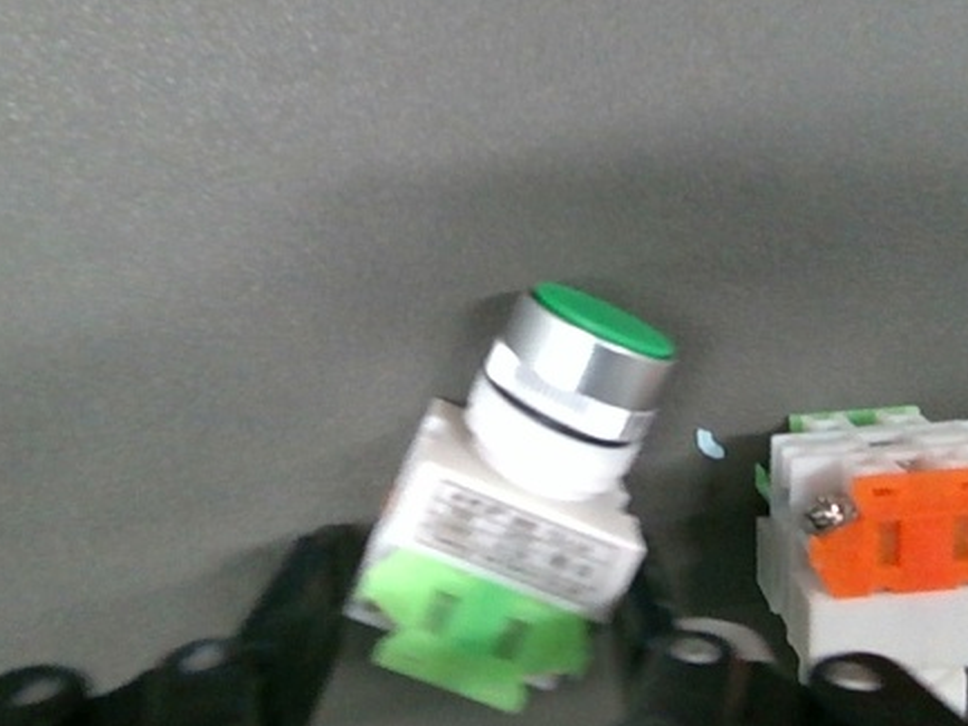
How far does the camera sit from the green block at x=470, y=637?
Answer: 0.131m.
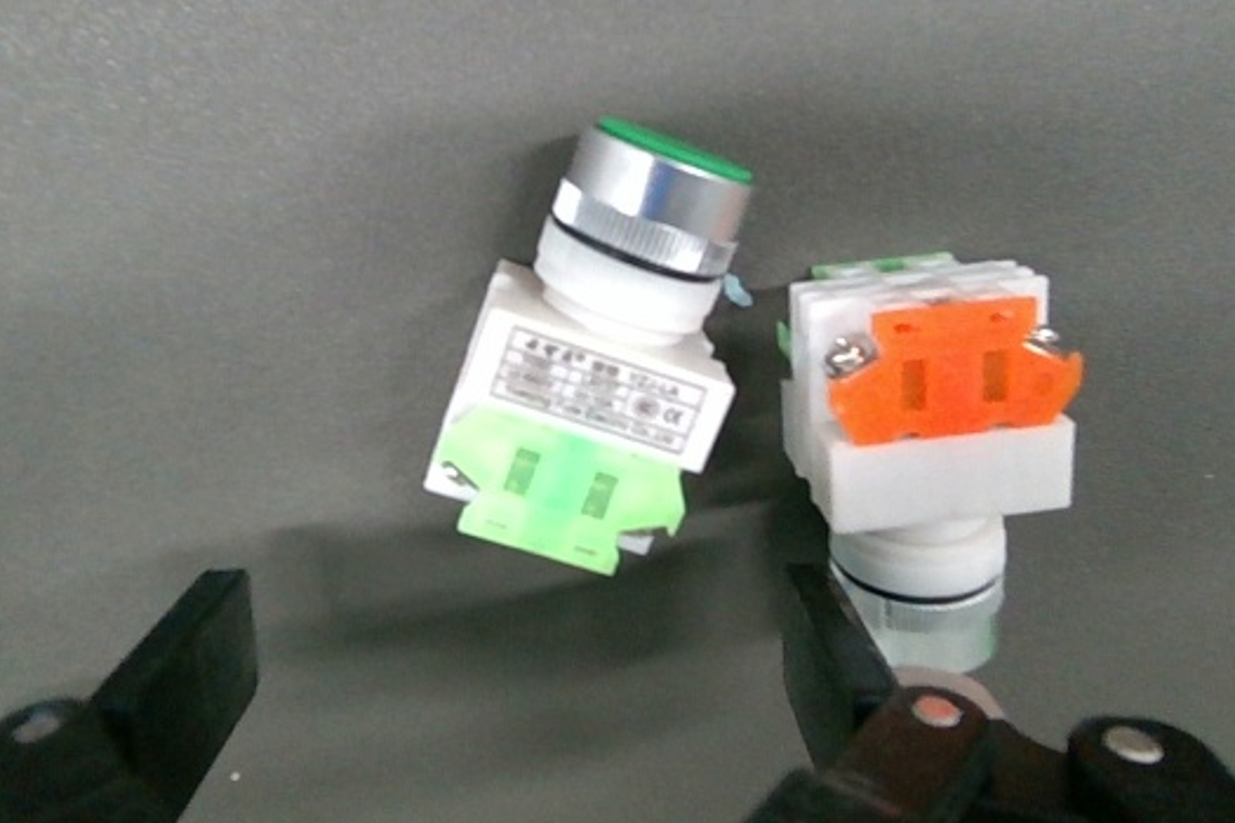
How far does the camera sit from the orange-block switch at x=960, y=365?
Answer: 0.130m.
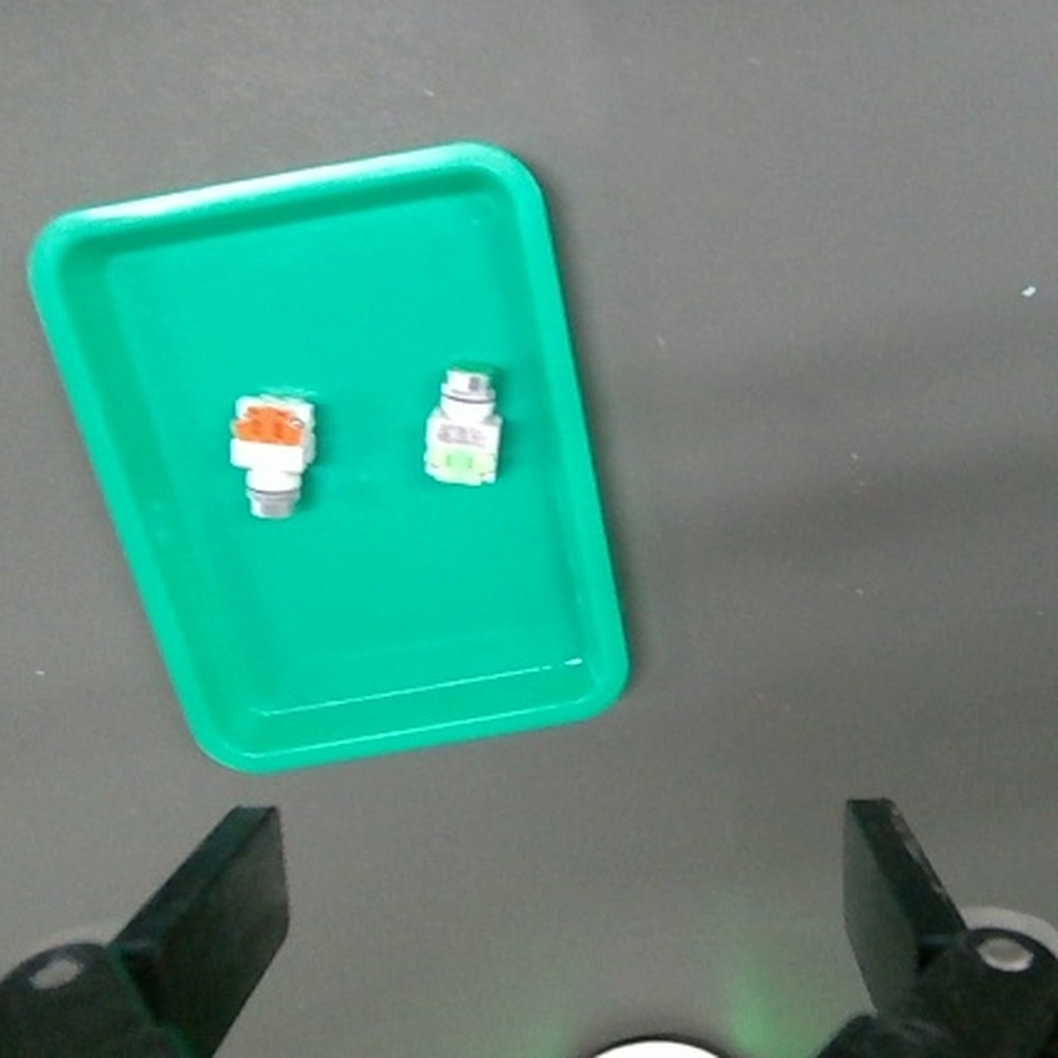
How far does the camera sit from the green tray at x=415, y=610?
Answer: 0.583m.
